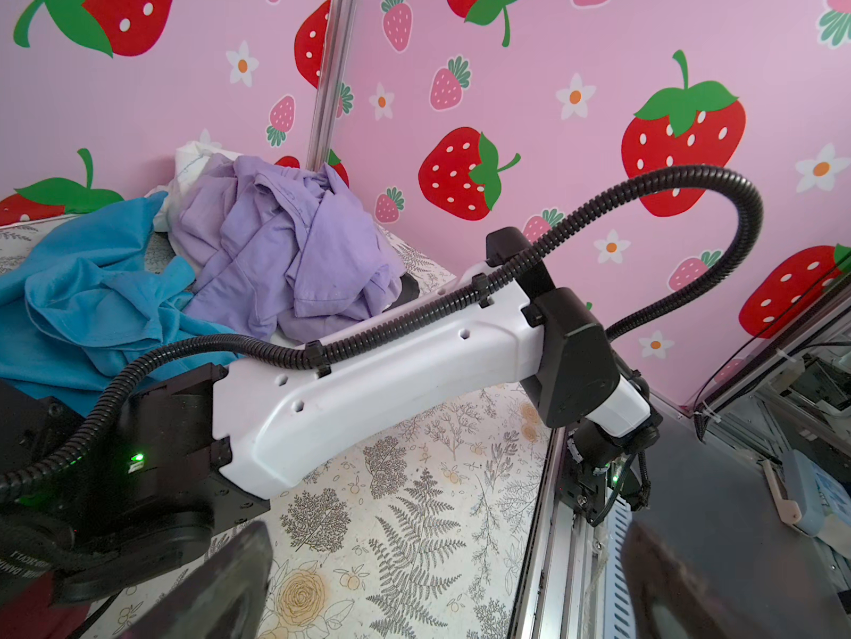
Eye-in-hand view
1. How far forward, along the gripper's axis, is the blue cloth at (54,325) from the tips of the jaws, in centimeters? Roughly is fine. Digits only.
19
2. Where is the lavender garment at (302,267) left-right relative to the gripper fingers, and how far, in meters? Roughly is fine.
0.17 left
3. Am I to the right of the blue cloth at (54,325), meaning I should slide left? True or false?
True.
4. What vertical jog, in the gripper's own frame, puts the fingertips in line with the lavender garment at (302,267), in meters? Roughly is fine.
0.04 down
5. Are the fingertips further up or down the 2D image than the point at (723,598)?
Up.
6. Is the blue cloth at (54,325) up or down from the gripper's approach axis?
down
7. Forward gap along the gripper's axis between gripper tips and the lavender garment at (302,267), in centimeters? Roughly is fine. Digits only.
36
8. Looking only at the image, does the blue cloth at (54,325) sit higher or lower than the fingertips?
Higher.
